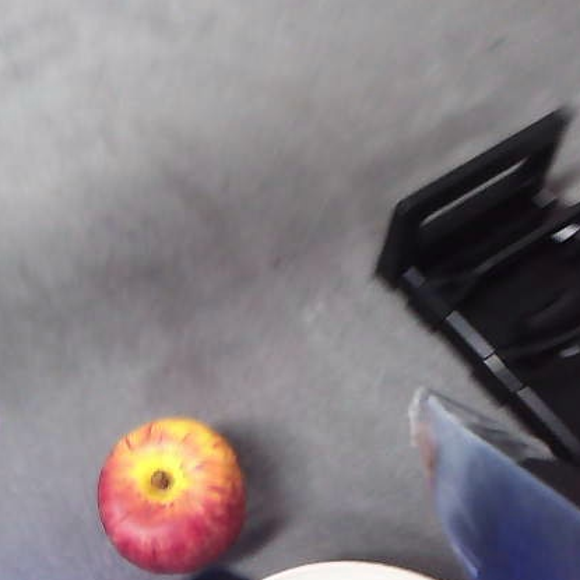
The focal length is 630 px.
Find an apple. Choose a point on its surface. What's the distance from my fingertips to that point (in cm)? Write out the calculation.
Where the fingertips would meet: pixel (206, 407), depth ≈ 13.4 cm
Apple: pixel (172, 487), depth ≈ 28.3 cm
Ahead = object depth − fingertip depth = 28.3 − 13.4 = 14.9 cm
Right of the fingertips ≈ -1.5 cm
Down from the fingertips ≈ 6.5 cm
Straight-line distance = √(ahead² + right² + down²) = √(14.9² + (-1.5)² + 6.5²) = 16.3 cm
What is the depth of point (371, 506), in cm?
33.2
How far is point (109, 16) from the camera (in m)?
0.536
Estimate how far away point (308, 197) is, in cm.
42.9
